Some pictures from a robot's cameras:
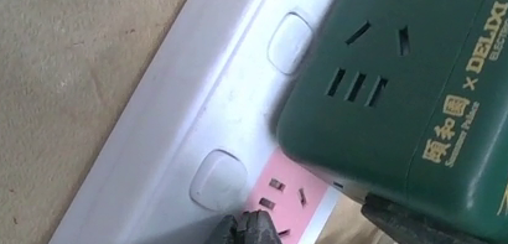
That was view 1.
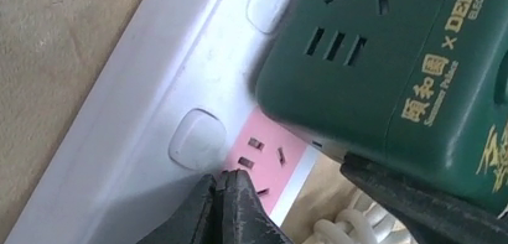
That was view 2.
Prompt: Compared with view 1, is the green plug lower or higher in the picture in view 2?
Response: Higher.

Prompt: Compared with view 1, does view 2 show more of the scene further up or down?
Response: Down.

